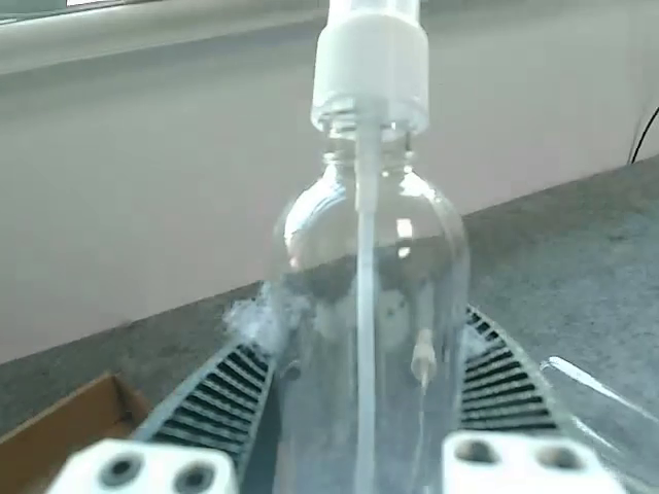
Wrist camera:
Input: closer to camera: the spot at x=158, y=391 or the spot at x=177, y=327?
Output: The spot at x=158, y=391.
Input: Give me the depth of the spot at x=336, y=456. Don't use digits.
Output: One hundred eleven millimetres.
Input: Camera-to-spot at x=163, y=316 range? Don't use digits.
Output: Four hundred sixty-eight millimetres.
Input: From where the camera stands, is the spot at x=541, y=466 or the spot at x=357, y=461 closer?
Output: The spot at x=541, y=466.
